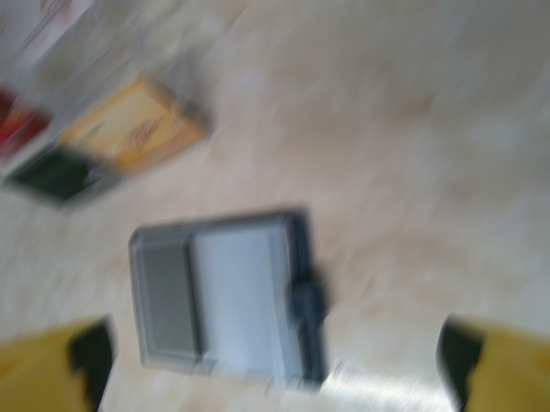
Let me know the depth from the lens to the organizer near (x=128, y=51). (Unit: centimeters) Roughly 27.6 centimetres
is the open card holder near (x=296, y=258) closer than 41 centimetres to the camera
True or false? True
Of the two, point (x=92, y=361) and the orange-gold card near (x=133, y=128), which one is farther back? The orange-gold card near (x=133, y=128)
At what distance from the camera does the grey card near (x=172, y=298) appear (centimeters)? Roughly 24.7 centimetres
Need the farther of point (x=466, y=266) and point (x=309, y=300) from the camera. Point (x=309, y=300)
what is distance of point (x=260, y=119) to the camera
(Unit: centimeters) Roughly 21.8 centimetres
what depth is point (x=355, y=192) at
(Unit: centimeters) Roughly 18.8 centimetres
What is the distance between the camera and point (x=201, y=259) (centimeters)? Roughly 23.3 centimetres
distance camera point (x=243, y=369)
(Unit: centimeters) Roughly 21.5 centimetres
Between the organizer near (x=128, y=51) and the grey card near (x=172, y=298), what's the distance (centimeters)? Roughly 20.2 centimetres
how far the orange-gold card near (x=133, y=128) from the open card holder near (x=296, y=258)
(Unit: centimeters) Roughly 14.1 centimetres
